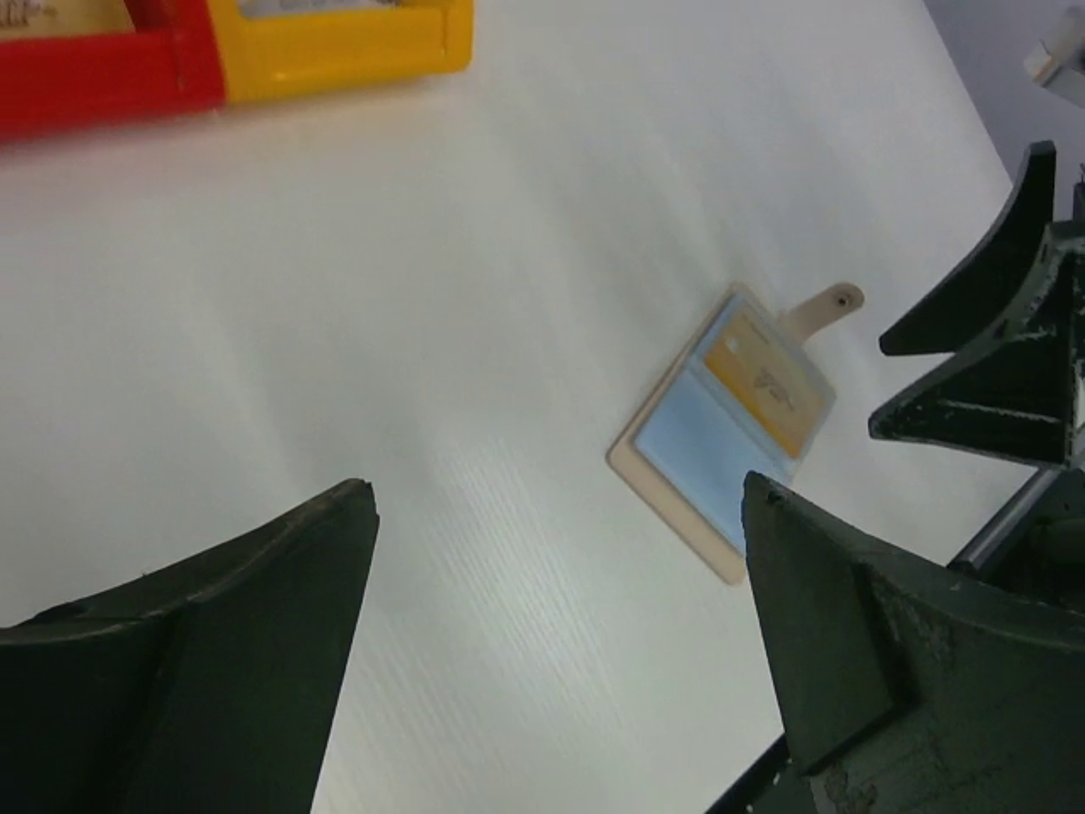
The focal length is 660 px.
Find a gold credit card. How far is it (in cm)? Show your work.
Pixel: (751, 360)
Opposite edges: (723, 327), (816, 427)
Size in the image = sqrt((816 - 723)**2 + (427 - 327)**2) = 137 px
Real size ~ 8.8 cm
Depth = focal length * real size / size in the image = 660 * 8.8 / 137 = 42.4 cm
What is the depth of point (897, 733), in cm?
7.9
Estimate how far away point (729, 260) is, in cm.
42.1
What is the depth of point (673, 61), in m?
0.443
